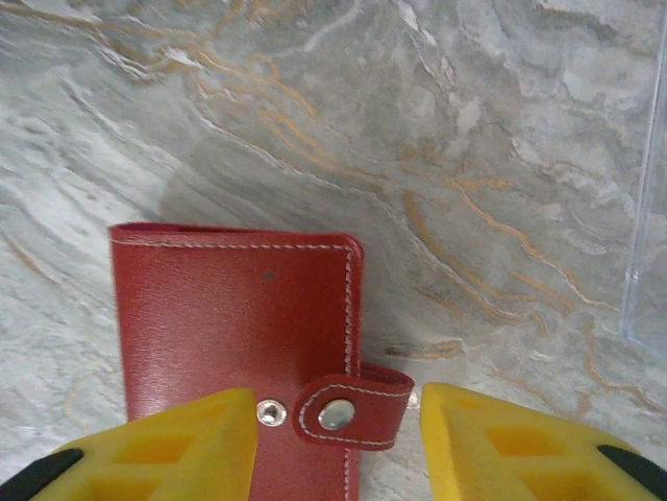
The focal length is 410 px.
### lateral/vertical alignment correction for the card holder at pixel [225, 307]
Left 3.1 cm, up 1.1 cm

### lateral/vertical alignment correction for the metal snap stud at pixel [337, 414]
Left 0.0 cm, down 1.3 cm

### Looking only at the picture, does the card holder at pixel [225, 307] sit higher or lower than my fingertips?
Higher

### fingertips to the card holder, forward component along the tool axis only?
2.4 cm

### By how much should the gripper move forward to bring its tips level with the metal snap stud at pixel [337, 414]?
1.0 cm

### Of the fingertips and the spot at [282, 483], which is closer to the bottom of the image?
The spot at [282, 483]

